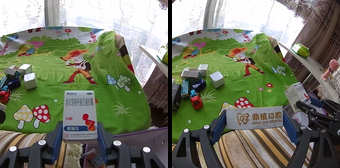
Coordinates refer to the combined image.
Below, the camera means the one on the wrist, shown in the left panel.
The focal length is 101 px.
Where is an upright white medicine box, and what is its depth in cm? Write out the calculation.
Location: (80, 114)
Endpoints: (63, 115), (96, 115)
Size in pixels = 96 − 63 = 33 px
Physical size ≈ 3.9 cm
Depth = focal length × physical size ÷ size in pixels = 101 × 3.9 ÷ 33 = 11.9 cm
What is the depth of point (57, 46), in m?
0.51
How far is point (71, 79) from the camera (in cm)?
35.1
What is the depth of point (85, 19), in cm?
51.5
